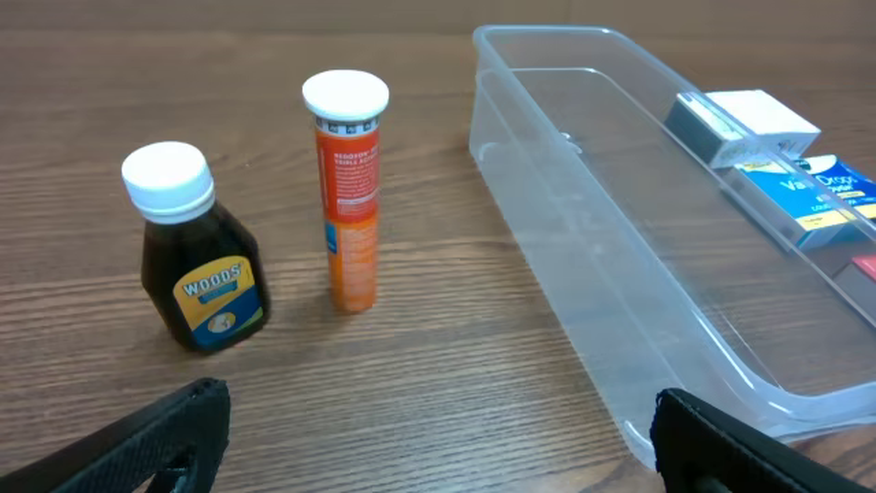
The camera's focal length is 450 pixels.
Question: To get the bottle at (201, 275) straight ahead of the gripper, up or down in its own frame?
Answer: Down.

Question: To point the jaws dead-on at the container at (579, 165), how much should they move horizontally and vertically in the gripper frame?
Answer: Right by 72 millimetres, then up by 10 millimetres.

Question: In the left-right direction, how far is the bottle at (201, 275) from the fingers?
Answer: Left by 106 millimetres.

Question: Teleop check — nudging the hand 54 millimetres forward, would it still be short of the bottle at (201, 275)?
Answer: Yes.

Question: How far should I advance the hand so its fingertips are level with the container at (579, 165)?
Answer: About 154 millimetres.

